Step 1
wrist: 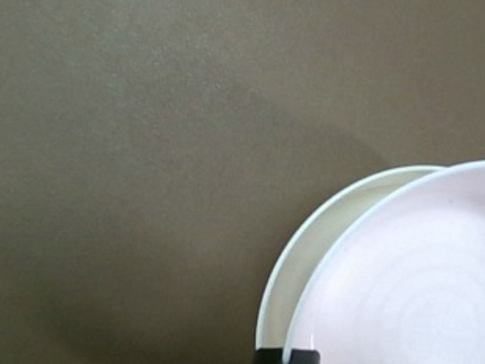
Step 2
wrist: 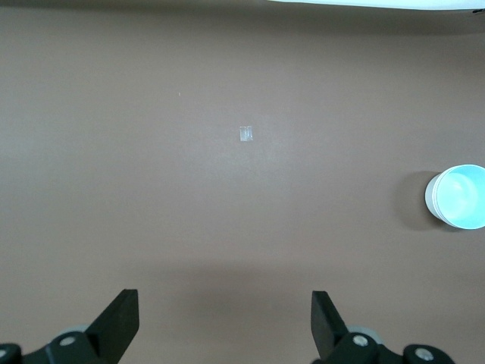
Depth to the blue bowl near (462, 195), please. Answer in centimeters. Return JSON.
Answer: {"value_cm": 56.3}
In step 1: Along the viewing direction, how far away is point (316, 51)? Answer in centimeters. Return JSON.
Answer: {"value_cm": 24.1}
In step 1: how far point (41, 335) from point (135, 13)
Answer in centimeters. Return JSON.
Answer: {"value_cm": 12.3}
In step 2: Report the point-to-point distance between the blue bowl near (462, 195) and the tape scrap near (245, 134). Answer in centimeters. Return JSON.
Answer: {"value_cm": 43.6}
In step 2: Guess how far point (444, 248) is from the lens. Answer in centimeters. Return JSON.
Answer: {"value_cm": 58.1}
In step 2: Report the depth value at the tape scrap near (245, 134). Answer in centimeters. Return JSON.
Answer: {"value_cm": 59.0}
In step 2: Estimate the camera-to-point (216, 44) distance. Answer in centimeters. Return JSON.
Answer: {"value_cm": 59.4}
